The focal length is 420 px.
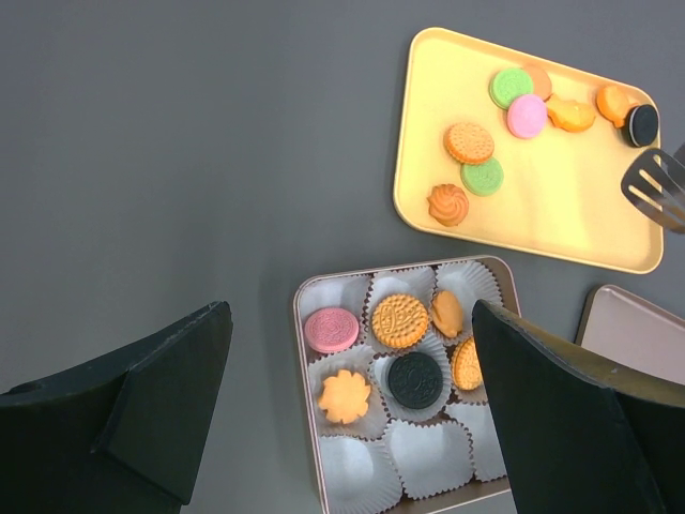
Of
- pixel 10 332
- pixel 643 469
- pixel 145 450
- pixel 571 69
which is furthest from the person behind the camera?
pixel 571 69

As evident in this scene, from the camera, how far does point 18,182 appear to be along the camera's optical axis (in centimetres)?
32.8

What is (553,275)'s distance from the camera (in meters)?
0.424

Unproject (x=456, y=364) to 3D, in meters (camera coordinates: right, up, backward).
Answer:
(0.092, -0.090, -0.353)

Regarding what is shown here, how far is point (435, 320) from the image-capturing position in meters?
0.360

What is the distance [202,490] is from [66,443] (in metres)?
0.302

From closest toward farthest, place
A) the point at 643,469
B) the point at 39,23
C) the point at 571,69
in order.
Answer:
1. the point at 643,469
2. the point at 39,23
3. the point at 571,69

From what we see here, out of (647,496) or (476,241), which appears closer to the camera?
(647,496)

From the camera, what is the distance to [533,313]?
411 millimetres

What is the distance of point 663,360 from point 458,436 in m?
0.261

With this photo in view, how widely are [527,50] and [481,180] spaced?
7.02 inches

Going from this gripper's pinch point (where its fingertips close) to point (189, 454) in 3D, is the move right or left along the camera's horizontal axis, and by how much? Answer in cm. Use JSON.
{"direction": "left", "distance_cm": 4.4}

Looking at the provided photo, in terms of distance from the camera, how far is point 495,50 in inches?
17.57

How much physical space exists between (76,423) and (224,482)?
0.300 m

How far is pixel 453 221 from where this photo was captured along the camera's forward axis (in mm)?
398

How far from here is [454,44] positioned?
1.453 ft

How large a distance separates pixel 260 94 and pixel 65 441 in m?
0.369

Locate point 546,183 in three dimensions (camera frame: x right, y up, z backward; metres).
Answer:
(0.210, 0.078, -0.440)

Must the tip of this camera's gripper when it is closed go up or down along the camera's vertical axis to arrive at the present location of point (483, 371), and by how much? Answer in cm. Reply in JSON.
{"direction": "down", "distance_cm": 1.8}

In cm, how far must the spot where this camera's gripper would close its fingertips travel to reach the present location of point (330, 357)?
19.8

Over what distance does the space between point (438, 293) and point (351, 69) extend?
23.5cm

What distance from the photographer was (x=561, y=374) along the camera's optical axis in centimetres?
8.5

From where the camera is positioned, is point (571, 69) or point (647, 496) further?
point (571, 69)

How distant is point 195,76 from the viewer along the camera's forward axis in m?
0.376

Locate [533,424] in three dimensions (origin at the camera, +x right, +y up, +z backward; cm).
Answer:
(4.4, -4.0, -9.9)

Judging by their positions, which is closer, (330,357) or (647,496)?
(647,496)

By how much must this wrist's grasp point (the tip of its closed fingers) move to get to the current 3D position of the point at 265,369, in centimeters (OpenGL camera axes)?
(-6.9, -7.4, -19.6)
